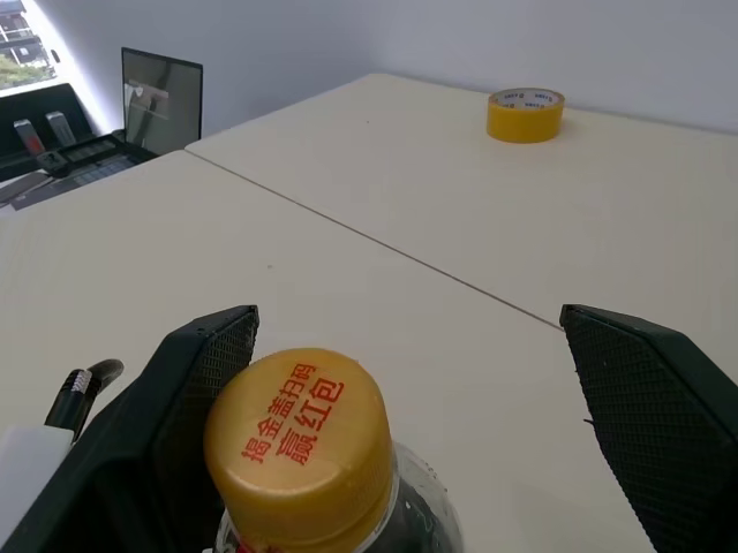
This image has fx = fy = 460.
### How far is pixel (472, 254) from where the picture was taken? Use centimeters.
That's 34.9cm.

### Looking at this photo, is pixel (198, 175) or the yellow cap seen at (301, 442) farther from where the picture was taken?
Pixel (198, 175) lies farther out.

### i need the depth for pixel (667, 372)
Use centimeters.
6.8cm.

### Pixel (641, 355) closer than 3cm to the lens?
no

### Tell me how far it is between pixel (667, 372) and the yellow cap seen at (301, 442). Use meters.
That's roughly 0.056m.

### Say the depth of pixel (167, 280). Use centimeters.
It's about 36.0cm away.

